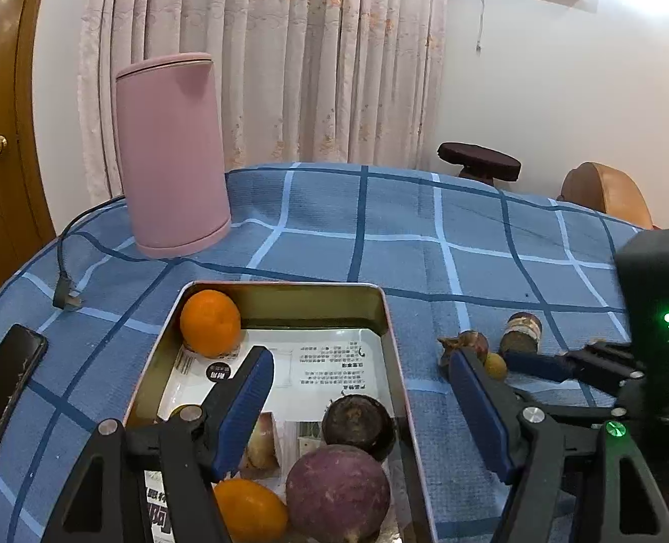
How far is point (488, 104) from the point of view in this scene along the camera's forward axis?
6.629ft

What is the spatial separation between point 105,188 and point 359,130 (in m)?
1.333

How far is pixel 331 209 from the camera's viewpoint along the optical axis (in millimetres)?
404

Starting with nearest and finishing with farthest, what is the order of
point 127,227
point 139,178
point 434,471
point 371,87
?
1. point 434,471
2. point 139,178
3. point 127,227
4. point 371,87

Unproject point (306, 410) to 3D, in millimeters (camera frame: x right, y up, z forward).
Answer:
(-19, -89, 184)

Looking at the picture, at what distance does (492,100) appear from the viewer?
1987mm

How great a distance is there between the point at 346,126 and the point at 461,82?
4.589ft

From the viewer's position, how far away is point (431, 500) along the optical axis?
5.23 inches

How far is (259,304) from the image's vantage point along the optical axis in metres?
0.234

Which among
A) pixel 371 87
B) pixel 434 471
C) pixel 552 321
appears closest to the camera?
pixel 434 471

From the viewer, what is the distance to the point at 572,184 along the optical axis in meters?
1.469

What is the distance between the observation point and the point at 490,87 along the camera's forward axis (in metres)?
1.943

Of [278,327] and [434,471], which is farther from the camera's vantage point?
[278,327]

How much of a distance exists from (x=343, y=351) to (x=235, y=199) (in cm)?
30.1

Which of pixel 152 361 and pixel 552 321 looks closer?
pixel 152 361

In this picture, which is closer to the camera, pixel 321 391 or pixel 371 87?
pixel 321 391

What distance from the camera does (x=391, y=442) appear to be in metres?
0.152

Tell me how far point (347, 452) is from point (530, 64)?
2732 millimetres

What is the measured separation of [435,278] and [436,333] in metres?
0.081

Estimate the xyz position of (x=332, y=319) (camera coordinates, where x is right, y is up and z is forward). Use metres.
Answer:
(-0.002, -0.038, 0.243)

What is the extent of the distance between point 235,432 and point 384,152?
2.082m

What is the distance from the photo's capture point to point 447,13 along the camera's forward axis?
1744mm

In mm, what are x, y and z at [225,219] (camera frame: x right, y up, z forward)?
(-139, 65, 375)
